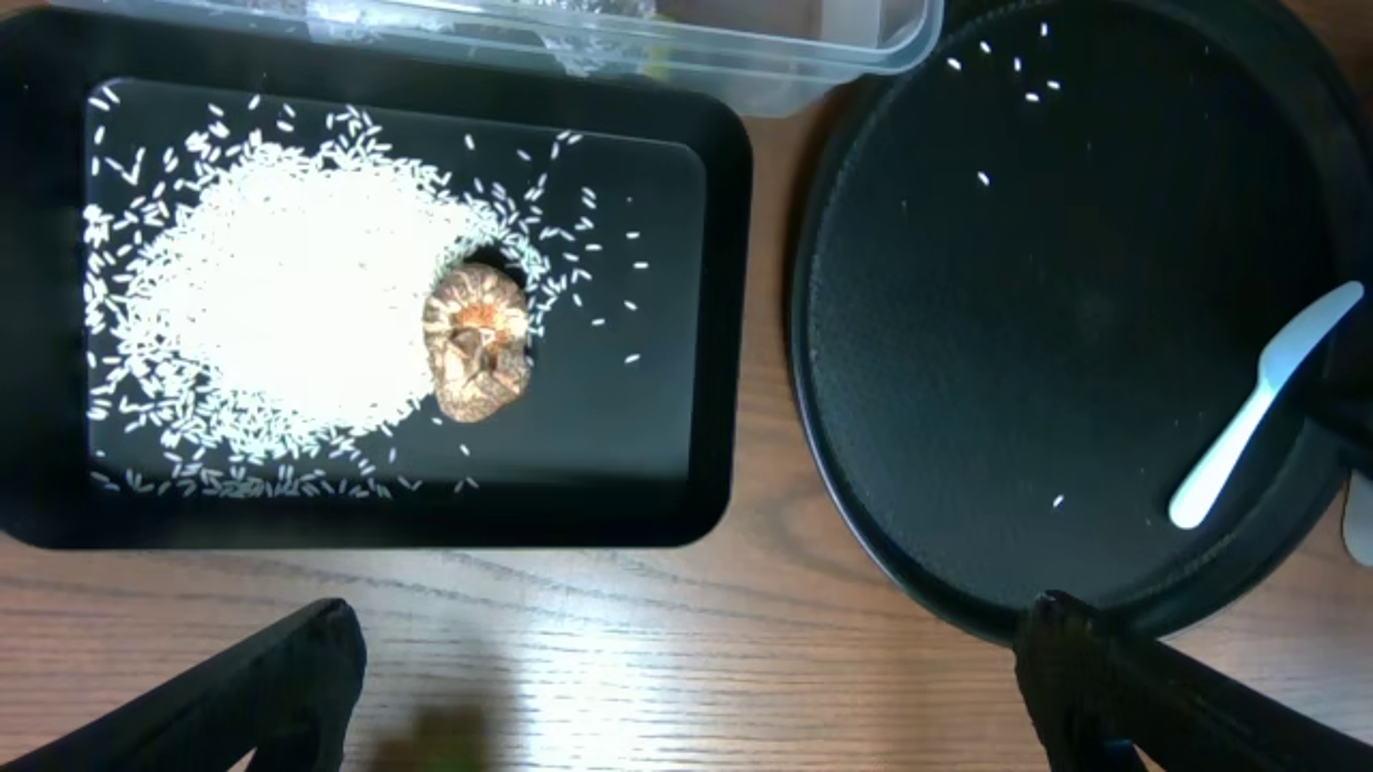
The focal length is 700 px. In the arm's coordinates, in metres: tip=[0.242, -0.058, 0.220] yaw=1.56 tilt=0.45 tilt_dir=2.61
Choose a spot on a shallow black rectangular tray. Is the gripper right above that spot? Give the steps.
Shallow black rectangular tray: pixel (603, 470)
Spot straight below the gripper: (574, 425)
Gap right in the picture ≈ 0.013 m
Gap up in the picture ≈ -0.022 m
Picture right, in the arm's axes = (cos(yaw), sin(yaw)) = (cos(1.56), sin(1.56)) = (0.011, 1.000)
Picture up, in the arm's axes = (-sin(yaw), cos(yaw)) = (-1.000, 0.011)
Move = gap right · picture right + gap up · picture up = 0.013 · (0.011, 1.000) + (-0.022) · (-1.000, 0.011) = (0.022, 0.013) m
Goal = tip + move = (0.242, -0.058) + (0.022, 0.013) = (0.264, -0.045) m
Distance to move = √(0.022² + 0.013²) = 0.026 m
Lined up (within 0.02 m)? 0.026 ≥ 0.02, so no
